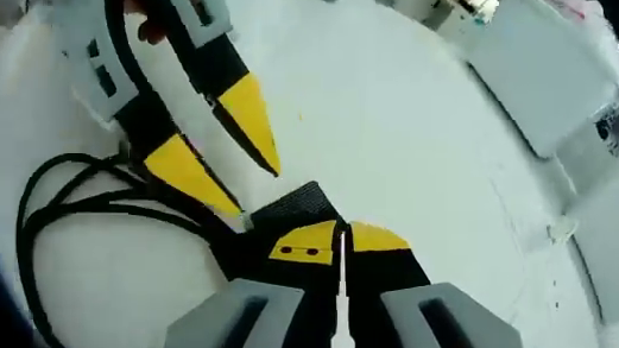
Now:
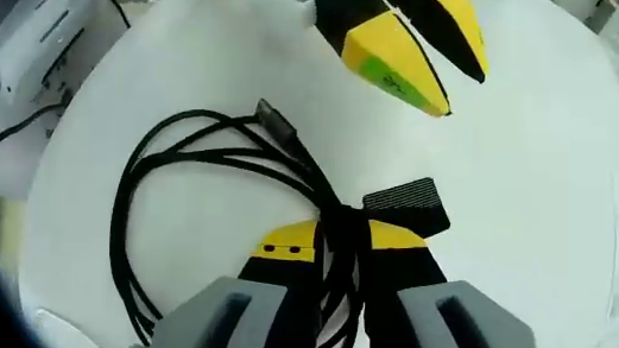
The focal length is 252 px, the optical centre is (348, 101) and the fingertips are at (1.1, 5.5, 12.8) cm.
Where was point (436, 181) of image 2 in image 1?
[319, 183]
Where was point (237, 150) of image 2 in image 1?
[116, 193]
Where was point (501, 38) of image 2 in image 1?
[337, 45]
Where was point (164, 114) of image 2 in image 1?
[37, 164]
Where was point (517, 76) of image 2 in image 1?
[360, 78]
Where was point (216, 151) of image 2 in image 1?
[98, 198]
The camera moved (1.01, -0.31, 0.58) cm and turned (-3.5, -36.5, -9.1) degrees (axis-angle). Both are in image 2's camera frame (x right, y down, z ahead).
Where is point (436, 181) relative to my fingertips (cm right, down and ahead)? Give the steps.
Same point in image 1: (319, 183)
Lens distortion: too large to triangulate
Depth by eye ≈ 14.7 cm
Right of the camera ≈ 5.6 cm
Down from the camera ≈ 5.0 cm
From the fingertips = (right, down, depth) − fingertips = (5.6, 5.0, 14.7) − (1.1, 5.5, 12.8) = (4.5, -0.5, 1.9) cm
Would closing now pinch that exact spot? no
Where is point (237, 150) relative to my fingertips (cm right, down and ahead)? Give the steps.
Same point in image 1: (116, 193)
Lens distortion: too large to triangulate
Depth by eye ≈ 13.8 cm
Right of the camera ≈ -6.7 cm
Down from the camera ≈ 2.9 cm
From the fingertips = (right, down, depth) − fingertips = (-6.7, 2.9, 13.8) − (1.1, 5.5, 12.8) = (-7.8, -2.6, 1.0) cm
Would closing now pinch that exact spot? no
